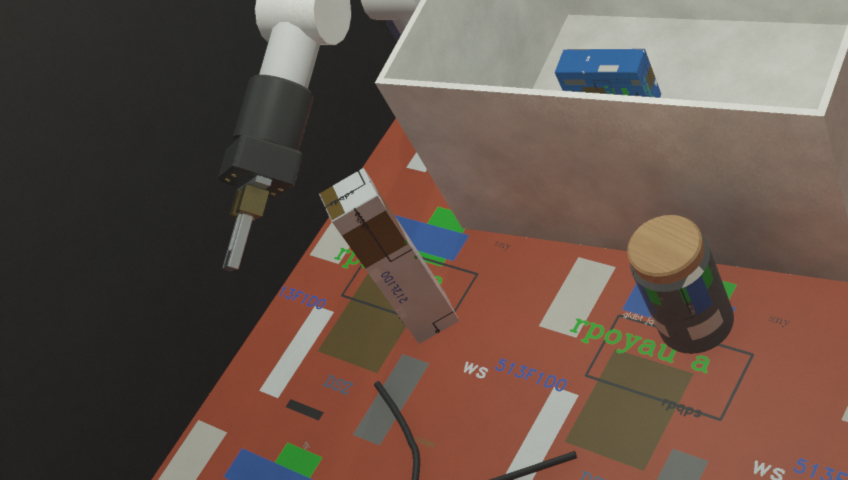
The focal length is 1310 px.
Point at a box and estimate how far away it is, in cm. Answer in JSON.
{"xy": [388, 255], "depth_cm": 116.7}
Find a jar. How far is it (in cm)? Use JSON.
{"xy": [680, 284], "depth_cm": 105.9}
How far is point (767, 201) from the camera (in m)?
1.074
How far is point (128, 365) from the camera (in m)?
1.605
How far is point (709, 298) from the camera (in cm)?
108.4
